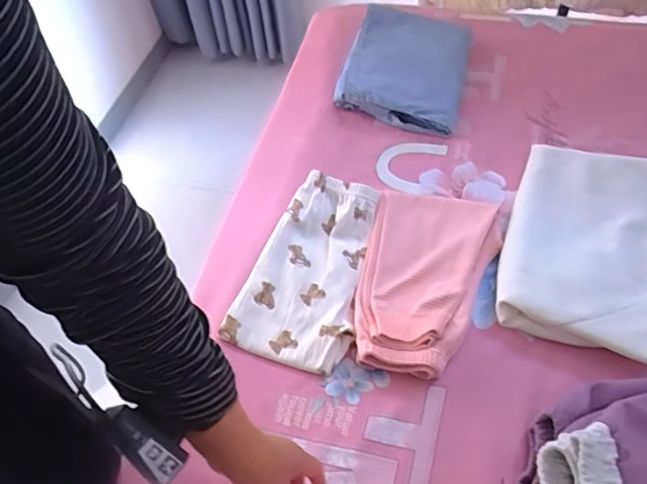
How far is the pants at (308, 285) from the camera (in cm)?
68.2
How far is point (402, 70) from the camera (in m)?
0.84
